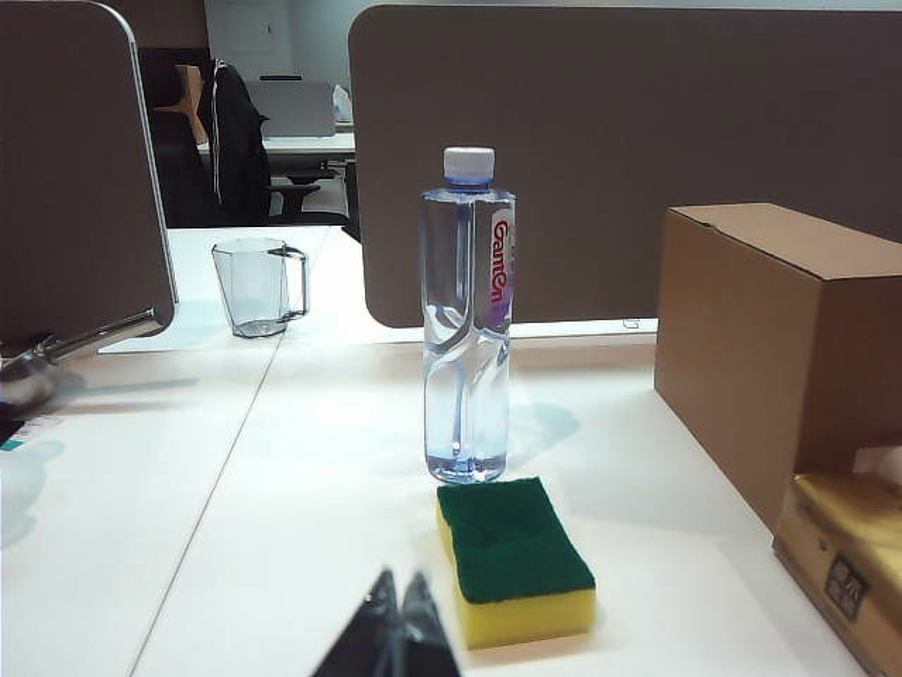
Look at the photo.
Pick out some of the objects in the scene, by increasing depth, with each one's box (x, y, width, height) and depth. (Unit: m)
brown cardboard box: [774, 474, 128, 203], 0.332 m
green and yellow sponge: [437, 478, 159, 171], 0.335 m
brown cardboard box: [655, 205, 247, 324], 0.386 m
clear plastic water bottle: [421, 148, 95, 334], 0.397 m
gray desk divider: [0, 1, 175, 339], 0.628 m
gray desk divider: [350, 6, 552, 320], 0.656 m
clear glass mug: [211, 238, 98, 99], 0.723 m
black office chair: [200, 61, 151, 165], 2.894 m
gray desk divider: [247, 80, 88, 57], 4.034 m

